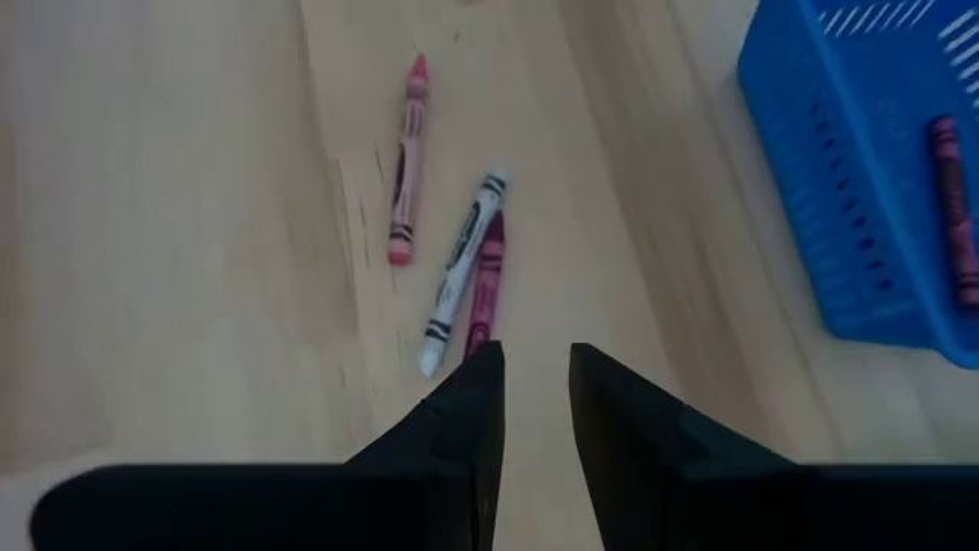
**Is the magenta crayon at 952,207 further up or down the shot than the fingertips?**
Up.

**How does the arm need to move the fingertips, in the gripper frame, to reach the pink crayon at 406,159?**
4.5 centimeters left / 3.0 centimeters up / 10.5 centimeters forward.

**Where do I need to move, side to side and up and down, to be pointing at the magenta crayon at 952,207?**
17.0 centimeters right / 1.4 centimeters up.

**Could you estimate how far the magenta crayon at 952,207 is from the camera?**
19.5 centimeters.

